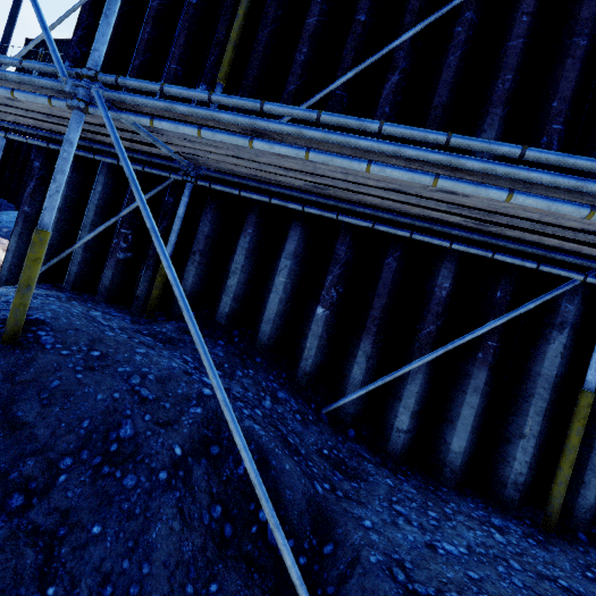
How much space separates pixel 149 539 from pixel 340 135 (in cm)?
231

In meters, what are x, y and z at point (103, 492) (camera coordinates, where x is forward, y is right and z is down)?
(1.92, -1.01, 1.00)

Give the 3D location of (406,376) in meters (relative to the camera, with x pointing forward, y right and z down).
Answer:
(3.45, 1.00, 0.71)

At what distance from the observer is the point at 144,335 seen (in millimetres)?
3367

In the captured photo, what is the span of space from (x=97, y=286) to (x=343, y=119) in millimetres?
3699

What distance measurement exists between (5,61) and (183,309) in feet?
7.71

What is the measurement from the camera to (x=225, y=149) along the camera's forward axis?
2.88 meters

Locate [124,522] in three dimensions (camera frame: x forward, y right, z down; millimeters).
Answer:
(1865, -870, 1114)

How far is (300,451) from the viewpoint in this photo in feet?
9.39

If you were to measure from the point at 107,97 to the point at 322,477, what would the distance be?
3034mm

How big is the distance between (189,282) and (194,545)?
8.30 feet

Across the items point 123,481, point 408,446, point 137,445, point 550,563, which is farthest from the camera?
point 408,446

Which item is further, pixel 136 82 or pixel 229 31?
pixel 229 31

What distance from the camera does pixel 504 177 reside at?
6.30ft

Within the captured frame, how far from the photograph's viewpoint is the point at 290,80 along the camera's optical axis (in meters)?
3.72

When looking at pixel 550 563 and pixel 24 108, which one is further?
pixel 24 108

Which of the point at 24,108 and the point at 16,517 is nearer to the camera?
the point at 16,517

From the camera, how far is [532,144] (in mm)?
3270

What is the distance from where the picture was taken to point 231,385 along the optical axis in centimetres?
305

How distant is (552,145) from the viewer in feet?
10.5

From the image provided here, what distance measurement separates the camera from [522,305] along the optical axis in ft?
10.4

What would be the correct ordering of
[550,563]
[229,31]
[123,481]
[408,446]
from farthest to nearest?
[229,31], [408,446], [550,563], [123,481]

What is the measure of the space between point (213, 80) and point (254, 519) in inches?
165
